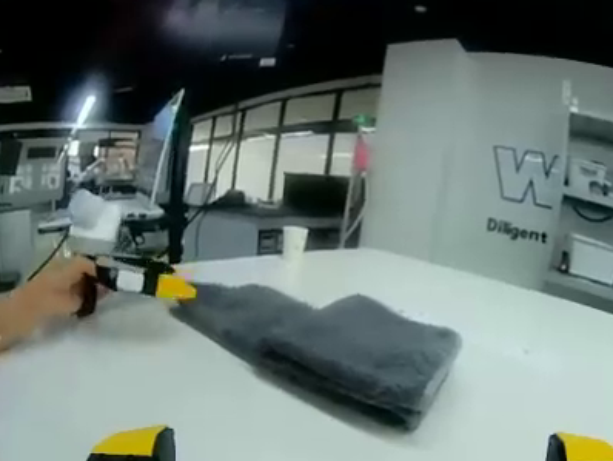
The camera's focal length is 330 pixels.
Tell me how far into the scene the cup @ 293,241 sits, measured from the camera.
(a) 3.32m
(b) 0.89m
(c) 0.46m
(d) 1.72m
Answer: b
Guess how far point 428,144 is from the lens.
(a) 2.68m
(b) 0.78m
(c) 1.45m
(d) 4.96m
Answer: a
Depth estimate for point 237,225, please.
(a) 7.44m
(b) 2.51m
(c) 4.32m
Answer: b
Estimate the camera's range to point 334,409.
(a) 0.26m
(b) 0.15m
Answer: a
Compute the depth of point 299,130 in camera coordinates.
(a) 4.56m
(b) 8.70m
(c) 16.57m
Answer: a
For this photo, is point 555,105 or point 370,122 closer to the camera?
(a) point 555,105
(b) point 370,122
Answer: a
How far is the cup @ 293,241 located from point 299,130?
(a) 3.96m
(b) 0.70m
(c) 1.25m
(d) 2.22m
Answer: a
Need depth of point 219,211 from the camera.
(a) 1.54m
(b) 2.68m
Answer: b
